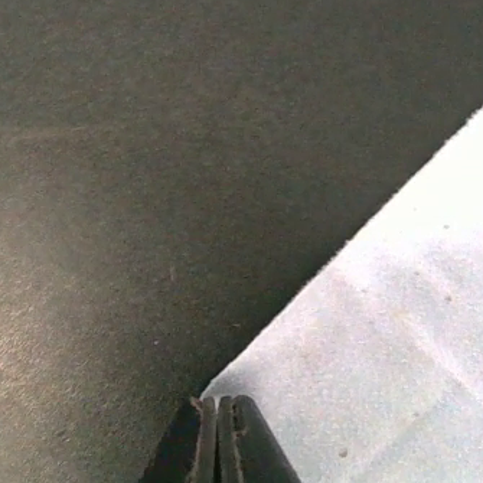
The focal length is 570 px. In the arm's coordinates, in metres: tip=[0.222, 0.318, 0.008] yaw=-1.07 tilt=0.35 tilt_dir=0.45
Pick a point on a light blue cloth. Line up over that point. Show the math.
Light blue cloth: at (459, 388)
Going straight down, the gripper lands at: (218, 426)
Offset right in the image ≈ 0.041 m
Offset up in the image ≈ 0.007 m
Image right, in the arm's axes = (cos(yaw), sin(yaw)) = (cos(-1.07), sin(-1.07)) = (0.480, -0.877)
Image up, in the arm's axes = (-sin(yaw), cos(yaw)) = (0.877, 0.480)
Move = offset right * image right + offset up * image up = 0.041 * (0.480, -0.877) + 0.007 * (0.877, 0.480) = (0.026, -0.033) m
Target = tip + move = (0.222, 0.318) + (0.026, -0.033) = (0.248, 0.285) m
Distance to move = sqrt(0.026^2 + (-0.033)^2) = 0.042 m
Already lined up (within 0.02 m)? 0.042 >= 0.02, so no
